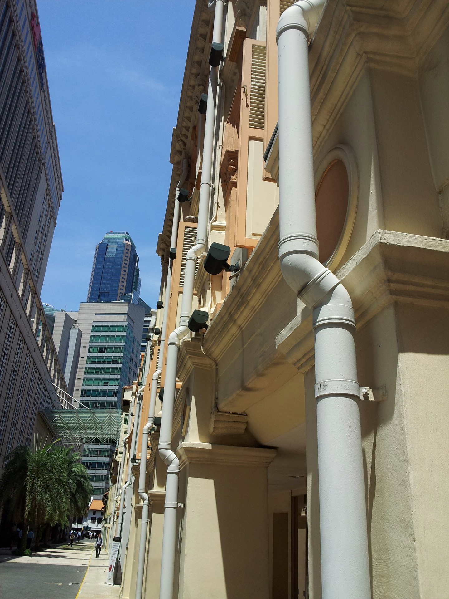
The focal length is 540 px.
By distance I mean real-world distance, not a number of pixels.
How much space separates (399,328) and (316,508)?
1252mm

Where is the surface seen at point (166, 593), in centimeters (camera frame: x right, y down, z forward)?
(-66, 337, 616)

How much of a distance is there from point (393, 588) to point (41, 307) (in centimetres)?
5829

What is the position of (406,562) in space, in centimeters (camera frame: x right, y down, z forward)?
(75, 109, 222)

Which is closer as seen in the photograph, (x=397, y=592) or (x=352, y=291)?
(x=397, y=592)

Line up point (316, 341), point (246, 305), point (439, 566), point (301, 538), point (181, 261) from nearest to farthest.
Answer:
point (439, 566) → point (316, 341) → point (246, 305) → point (301, 538) → point (181, 261)

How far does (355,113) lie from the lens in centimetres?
325

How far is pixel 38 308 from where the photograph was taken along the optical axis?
185 feet

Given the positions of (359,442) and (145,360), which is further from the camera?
(145,360)

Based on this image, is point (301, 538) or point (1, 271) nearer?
point (301, 538)

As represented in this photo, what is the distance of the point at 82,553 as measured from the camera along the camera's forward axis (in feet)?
152

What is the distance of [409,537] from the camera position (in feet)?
7.27

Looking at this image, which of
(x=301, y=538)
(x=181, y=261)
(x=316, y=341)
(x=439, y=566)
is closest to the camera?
(x=439, y=566)

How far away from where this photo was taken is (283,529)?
9008 mm

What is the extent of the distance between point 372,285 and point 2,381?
4510 centimetres

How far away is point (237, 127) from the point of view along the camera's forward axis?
799 cm

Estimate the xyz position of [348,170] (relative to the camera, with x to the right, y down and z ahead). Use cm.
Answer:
(74, -77, 321)

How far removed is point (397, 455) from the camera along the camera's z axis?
7.81 ft

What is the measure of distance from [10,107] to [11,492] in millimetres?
49275

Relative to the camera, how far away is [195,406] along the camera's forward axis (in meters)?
6.90

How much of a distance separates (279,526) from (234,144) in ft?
20.9

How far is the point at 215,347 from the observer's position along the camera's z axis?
6793mm

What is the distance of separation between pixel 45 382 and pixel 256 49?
61.8 metres
